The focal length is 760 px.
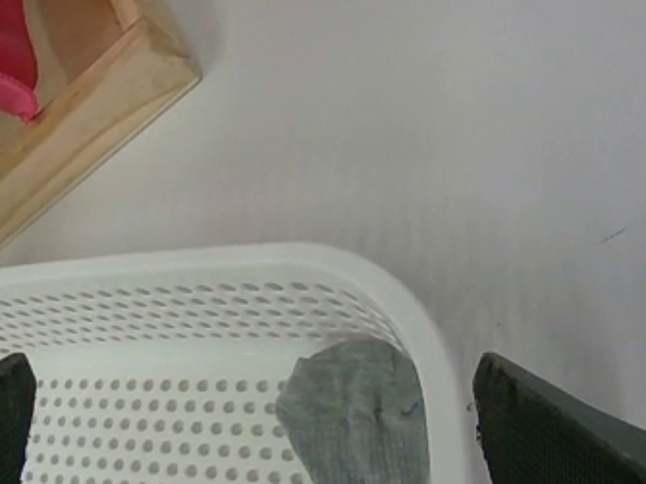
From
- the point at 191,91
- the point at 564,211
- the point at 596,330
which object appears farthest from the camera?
the point at 191,91

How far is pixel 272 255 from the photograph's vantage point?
11.34 inches

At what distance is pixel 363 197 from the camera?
0.383 metres

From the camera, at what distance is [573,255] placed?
325 millimetres

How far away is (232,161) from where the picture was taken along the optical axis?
432mm

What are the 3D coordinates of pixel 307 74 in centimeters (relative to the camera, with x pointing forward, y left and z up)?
(42.9, 0.9, 9.4)

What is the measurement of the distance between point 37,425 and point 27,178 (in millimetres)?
154

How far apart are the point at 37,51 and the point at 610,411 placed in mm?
460

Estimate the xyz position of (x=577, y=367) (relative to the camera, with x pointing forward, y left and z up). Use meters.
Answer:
(0.308, -0.101, -0.050)

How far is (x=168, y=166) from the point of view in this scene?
45.4cm

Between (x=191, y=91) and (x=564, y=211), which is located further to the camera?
(x=191, y=91)

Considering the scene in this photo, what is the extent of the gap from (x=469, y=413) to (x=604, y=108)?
166mm

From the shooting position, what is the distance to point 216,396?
1.226ft

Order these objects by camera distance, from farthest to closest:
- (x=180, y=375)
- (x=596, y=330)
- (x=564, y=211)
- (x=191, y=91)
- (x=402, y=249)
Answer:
(x=191, y=91) → (x=180, y=375) → (x=402, y=249) → (x=564, y=211) → (x=596, y=330)

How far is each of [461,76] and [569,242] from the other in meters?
0.105

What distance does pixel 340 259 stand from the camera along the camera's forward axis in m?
0.274

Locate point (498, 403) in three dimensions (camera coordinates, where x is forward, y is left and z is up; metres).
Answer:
(0.136, -0.031, -0.029)

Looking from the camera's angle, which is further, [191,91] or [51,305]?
[191,91]

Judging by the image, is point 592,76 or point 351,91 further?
point 351,91

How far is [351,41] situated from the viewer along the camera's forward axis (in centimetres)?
42.3

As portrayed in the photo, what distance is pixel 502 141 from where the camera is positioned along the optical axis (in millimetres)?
359

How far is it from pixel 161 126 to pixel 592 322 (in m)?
0.283

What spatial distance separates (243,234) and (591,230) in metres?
0.176
